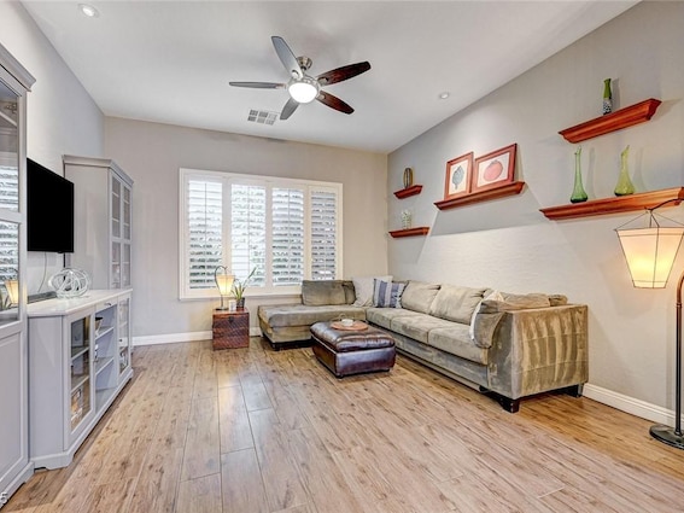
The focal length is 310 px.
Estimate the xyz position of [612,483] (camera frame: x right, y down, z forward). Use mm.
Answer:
(1514, 1278, 1843)

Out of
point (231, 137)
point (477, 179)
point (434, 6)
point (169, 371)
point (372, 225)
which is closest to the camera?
point (434, 6)

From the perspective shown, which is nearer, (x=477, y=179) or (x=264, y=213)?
(x=477, y=179)

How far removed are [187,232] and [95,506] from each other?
11.9ft

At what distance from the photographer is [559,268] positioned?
319 cm

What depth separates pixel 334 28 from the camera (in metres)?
2.72

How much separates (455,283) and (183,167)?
4349mm

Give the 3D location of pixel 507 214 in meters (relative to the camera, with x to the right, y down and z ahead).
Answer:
(1.91, -0.49, 3.74)

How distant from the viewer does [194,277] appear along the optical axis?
15.2 ft

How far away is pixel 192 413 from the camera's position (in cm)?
251

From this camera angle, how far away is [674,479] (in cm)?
188

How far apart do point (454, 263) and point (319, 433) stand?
10.1ft

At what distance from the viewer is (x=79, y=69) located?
10.4ft

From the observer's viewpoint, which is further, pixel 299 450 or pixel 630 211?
pixel 630 211

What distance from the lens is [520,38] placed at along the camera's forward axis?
2.95 meters

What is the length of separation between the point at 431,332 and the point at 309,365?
1462 millimetres

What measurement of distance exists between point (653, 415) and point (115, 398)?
4.44 meters

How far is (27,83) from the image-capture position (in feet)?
5.74

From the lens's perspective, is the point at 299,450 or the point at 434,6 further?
the point at 434,6

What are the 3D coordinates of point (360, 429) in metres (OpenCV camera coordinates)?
(0.13, 1.29, 2.34)

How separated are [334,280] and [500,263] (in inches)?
101

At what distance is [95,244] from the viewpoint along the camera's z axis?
296cm

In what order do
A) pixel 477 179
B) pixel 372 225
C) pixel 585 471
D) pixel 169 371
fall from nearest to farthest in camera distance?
pixel 585 471 → pixel 169 371 → pixel 477 179 → pixel 372 225
